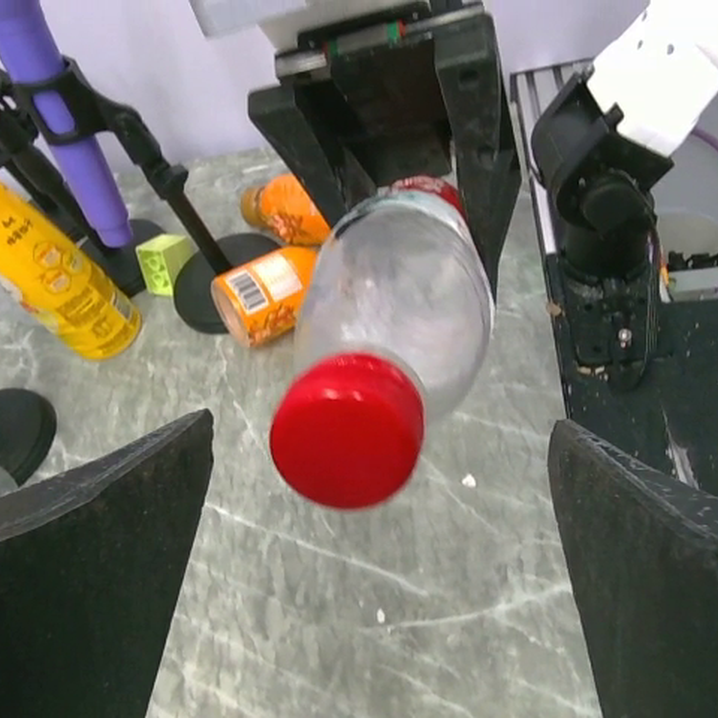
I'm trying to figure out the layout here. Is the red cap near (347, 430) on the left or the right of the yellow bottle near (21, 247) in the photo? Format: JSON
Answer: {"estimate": "right"}
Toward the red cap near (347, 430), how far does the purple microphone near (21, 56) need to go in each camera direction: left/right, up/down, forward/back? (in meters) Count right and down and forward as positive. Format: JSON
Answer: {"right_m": 0.22, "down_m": 0.20, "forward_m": -0.24}
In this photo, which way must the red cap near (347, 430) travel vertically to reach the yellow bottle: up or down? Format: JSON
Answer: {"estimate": "up"}
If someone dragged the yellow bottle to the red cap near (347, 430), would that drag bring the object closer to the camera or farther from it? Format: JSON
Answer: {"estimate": "closer"}
